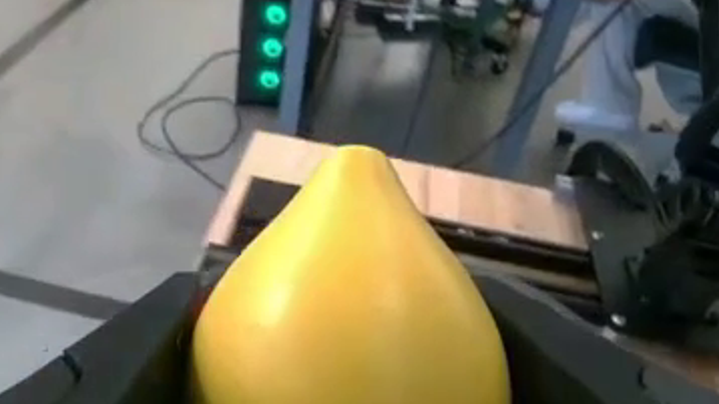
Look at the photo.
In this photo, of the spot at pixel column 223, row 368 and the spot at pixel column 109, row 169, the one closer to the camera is the spot at pixel column 223, row 368.
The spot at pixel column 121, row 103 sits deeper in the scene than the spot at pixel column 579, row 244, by 1.53 meters.
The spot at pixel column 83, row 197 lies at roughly 1.79 meters from the camera.
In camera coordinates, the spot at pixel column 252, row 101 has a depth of 2.21 meters.
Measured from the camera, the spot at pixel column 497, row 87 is 2.67 meters away.
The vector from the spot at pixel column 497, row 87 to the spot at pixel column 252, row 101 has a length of 1.03 meters.
